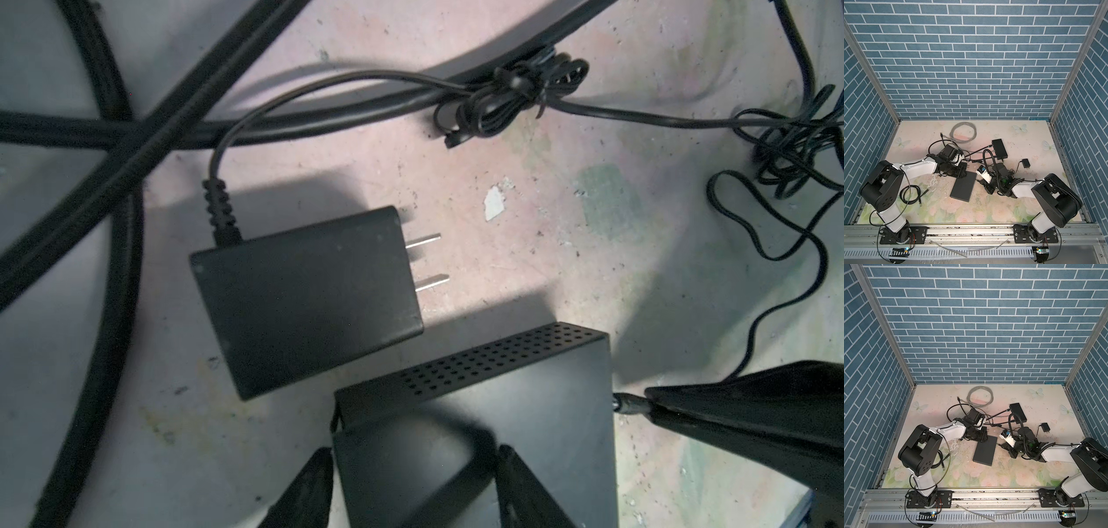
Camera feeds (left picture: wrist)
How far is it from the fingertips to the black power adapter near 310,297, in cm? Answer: 5.7
